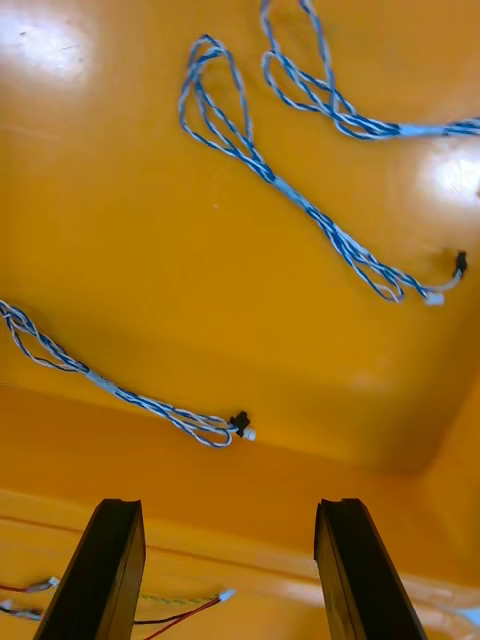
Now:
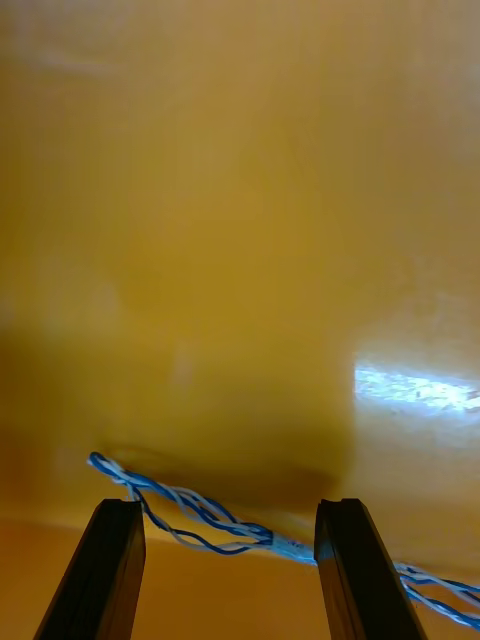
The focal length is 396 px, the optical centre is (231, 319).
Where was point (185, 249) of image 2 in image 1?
[41, 193]
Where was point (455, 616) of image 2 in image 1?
[201, 440]
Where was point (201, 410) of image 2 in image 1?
[50, 277]
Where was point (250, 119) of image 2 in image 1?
[61, 147]
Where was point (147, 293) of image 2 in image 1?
[27, 212]
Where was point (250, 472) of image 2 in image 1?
[75, 320]
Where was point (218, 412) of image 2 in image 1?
[58, 278]
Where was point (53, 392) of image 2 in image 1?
out of view
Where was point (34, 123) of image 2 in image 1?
out of view
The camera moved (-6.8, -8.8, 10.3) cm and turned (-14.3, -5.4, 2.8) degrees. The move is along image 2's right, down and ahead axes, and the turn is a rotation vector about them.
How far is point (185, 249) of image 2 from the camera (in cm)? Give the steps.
Match in image 1: (41, 193)
Lens distortion: small
Without the rotation = (41, 193) rotated by (14.3, 5.4, -2.8) degrees = (58, 90)
Shift in y = 90 - 249 = -159 px
Pixels from centre = 90 - 319 = -229 px
Depth = (focal length · move down - pixels from centre · move ahead) / shift = (396 · (-8.8) - (-229) · 10.3) / (-159) = (-3484.8 - (-2358.7)) / (-159) = -1126.1 / (-159) = 7.1 cm
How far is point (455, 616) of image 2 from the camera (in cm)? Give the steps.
Match in image 1: (201, 440)
Lens distortion: small
Without the rotation = (201, 440) rotated by (14.3, 5.4, -2.8) degrees = (242, 338)
Shift in y = 338 - 616 = -278 px
Pixels from centre = 338 - 319 = 19 px
Depth = (focal length · move down - pixels from centre · move ahead) / shift = (396 · (-8.8) - 19 · 10.3) / (-278) = (-3484.8 - 195.7) / (-278) = -3680.5 / (-278) = 13.2 cm
